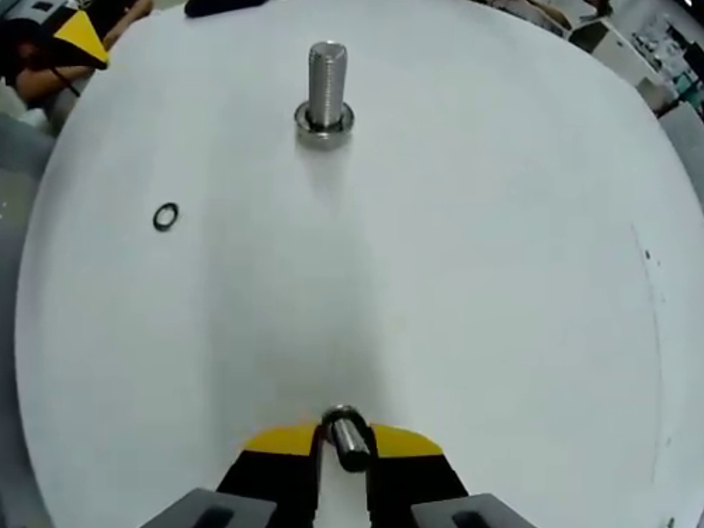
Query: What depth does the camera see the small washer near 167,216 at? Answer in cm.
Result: 15.0
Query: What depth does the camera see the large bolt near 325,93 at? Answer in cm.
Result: 13.9
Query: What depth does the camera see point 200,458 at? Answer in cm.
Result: 11.1
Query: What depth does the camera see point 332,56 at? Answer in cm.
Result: 11.7
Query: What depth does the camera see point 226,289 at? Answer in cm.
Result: 14.1
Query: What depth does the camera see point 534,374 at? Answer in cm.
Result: 14.5
